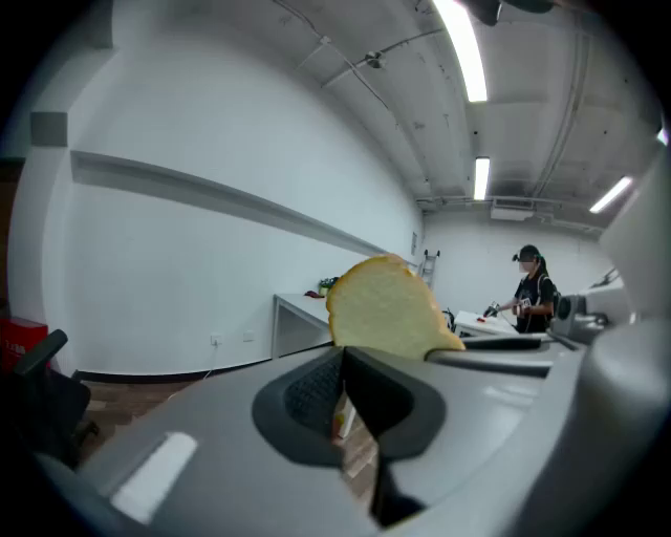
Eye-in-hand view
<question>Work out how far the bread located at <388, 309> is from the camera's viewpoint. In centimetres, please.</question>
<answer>Roughly 12.5 cm</answer>
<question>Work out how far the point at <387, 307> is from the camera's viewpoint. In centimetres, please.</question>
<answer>Roughly 12.5 cm</answer>
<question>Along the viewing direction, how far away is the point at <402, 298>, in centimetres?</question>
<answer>Roughly 12.2 cm</answer>
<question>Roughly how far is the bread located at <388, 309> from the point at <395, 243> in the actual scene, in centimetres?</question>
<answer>Roughly 286.9 cm</answer>
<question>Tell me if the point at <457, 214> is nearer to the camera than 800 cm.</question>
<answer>Yes</answer>
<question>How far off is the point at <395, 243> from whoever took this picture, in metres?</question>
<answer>Roughly 2.763 m</answer>
